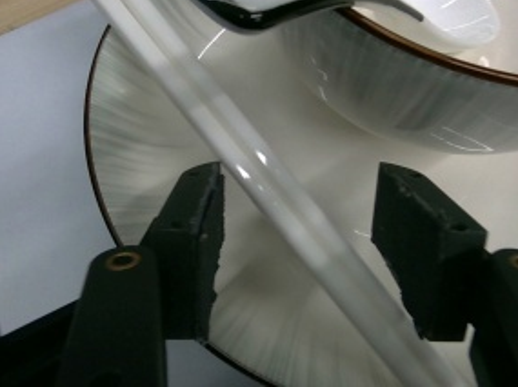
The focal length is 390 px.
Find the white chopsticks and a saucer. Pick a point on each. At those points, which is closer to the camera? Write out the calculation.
White chopsticks: pixel (244, 157), depth ≈ 9.1 cm
Saucer: pixel (153, 133), depth ≈ 13.0 cm
Comparison: 9.1 < 13.0
Answer: white chopsticks
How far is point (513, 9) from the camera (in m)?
0.13
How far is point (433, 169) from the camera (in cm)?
13.5
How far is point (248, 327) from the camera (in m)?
0.10
